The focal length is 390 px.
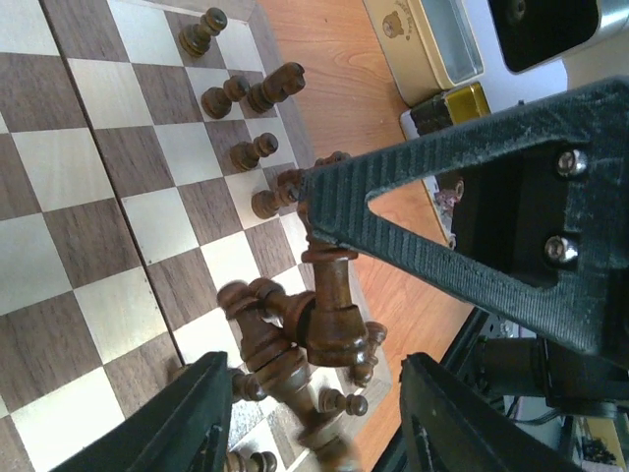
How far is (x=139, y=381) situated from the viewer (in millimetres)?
152

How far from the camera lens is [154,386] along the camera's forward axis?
156 mm

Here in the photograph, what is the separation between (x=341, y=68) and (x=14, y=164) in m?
0.301

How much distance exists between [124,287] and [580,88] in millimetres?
164

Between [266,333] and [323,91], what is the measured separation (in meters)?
0.274

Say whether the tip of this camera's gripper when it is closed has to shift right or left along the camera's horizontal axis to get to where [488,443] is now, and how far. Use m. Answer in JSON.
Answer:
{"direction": "right", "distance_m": 0.024}

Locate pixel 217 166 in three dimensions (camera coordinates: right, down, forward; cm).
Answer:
(-5.0, -3.7, 20.4)

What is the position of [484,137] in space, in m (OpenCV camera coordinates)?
(0.042, -0.024, 0.093)

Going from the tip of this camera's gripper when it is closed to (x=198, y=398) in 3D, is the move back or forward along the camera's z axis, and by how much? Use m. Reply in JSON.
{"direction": "back", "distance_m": 0.024}

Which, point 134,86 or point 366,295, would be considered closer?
point 134,86

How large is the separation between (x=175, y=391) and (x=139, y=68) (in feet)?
0.543

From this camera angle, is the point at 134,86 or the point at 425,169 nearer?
the point at 425,169

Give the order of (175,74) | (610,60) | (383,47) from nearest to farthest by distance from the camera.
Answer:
(610,60)
(175,74)
(383,47)

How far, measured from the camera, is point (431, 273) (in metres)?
0.100

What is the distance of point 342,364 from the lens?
10.2 cm

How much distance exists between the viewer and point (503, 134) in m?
0.092

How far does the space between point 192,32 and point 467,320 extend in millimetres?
418

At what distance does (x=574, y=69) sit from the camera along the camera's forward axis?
129mm

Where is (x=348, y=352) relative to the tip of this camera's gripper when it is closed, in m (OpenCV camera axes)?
(0.008, -0.004, 0.007)

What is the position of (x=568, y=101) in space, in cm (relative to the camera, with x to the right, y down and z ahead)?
(6.1, -3.2, 9.0)

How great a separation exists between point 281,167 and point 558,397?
0.342 m

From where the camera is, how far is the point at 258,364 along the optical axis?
0.358 feet

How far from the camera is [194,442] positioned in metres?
0.069

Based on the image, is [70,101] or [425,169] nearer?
[425,169]

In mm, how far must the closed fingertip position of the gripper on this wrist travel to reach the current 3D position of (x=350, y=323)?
17

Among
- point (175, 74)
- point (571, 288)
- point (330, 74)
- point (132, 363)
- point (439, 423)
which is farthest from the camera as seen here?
point (330, 74)

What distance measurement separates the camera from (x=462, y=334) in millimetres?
441
